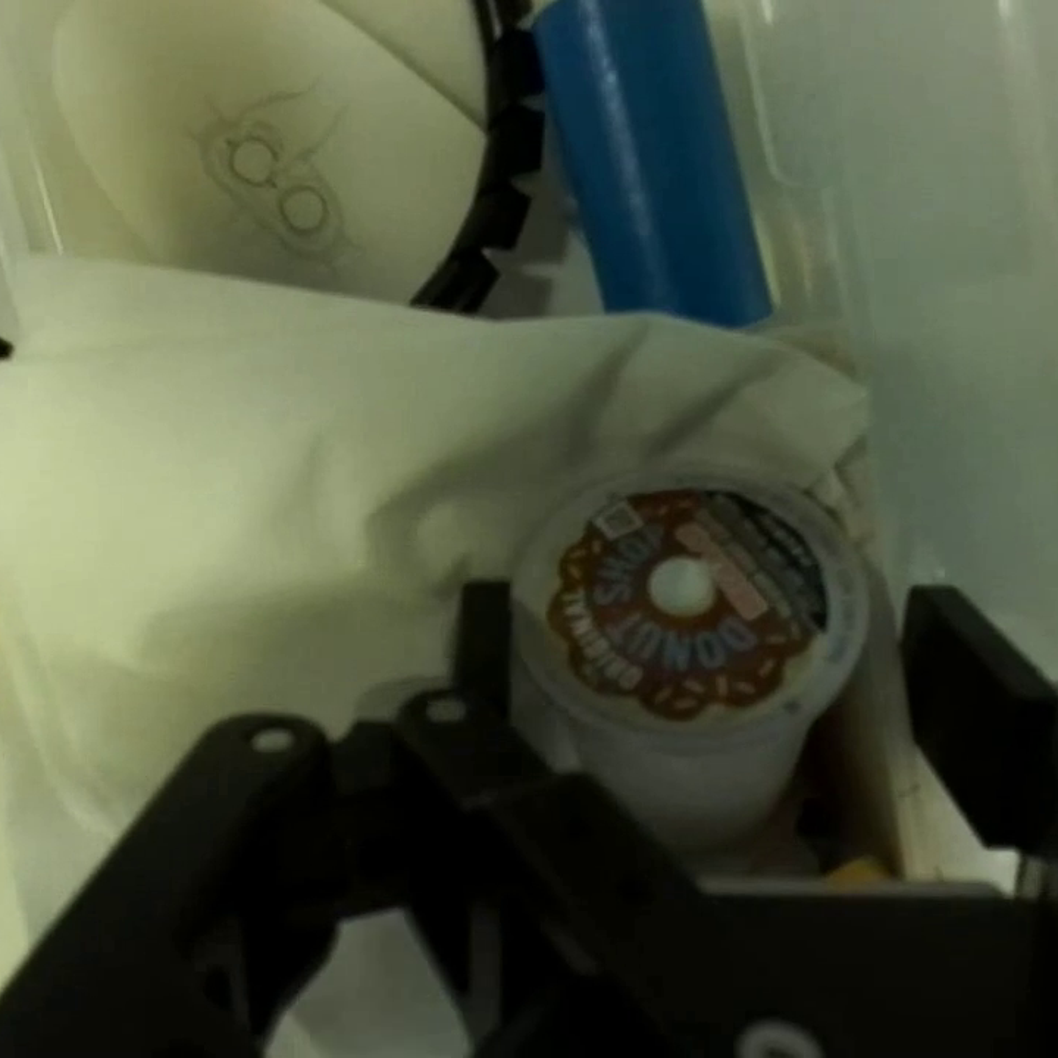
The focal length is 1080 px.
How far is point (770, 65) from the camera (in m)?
0.204
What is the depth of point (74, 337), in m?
0.138
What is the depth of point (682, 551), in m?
0.153
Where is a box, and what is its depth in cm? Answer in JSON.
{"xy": [907, 822], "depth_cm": 15.8}
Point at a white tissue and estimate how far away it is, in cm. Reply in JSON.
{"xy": [221, 469], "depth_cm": 13.9}
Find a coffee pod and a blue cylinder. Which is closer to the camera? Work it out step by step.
Coffee pod: pixel (691, 632), depth ≈ 14.6 cm
Blue cylinder: pixel (651, 160), depth ≈ 18.3 cm
Depths: 14.6 < 18.3
Answer: coffee pod
